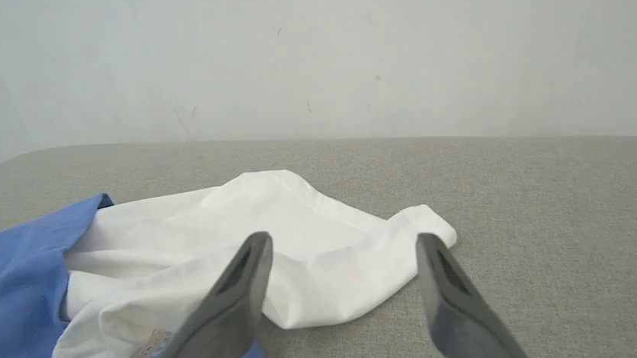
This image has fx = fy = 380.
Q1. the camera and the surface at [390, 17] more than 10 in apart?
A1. Yes.

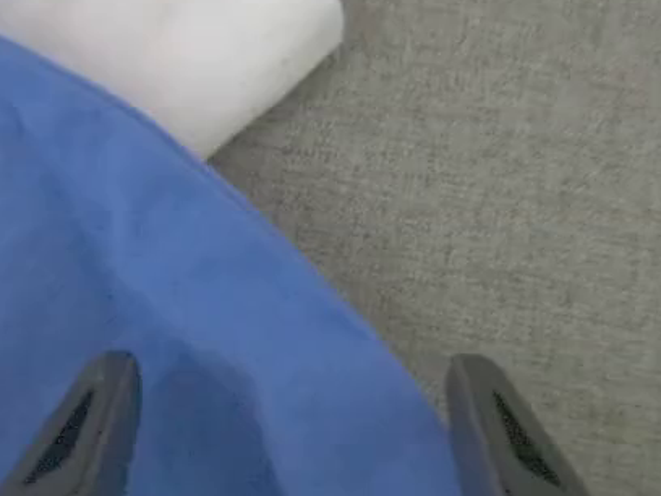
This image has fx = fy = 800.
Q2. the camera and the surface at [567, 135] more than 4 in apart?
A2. Yes.

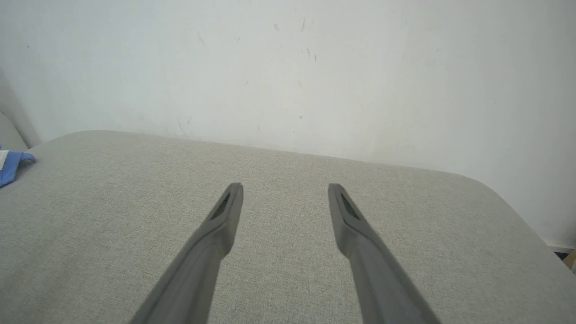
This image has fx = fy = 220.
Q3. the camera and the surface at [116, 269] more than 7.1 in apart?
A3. Yes.

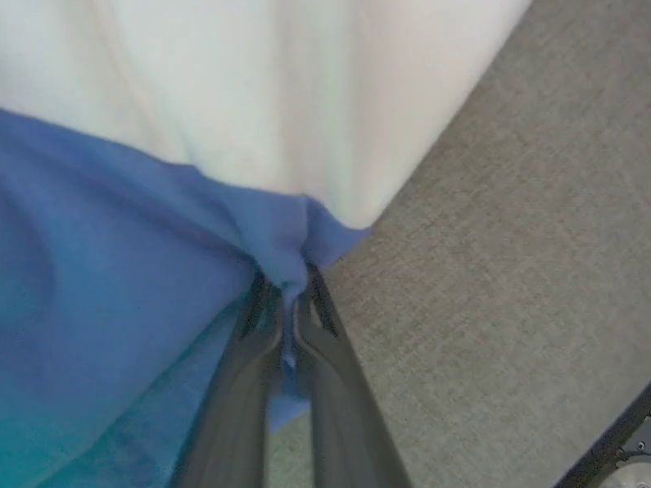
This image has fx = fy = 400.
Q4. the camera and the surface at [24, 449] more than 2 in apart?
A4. Yes.

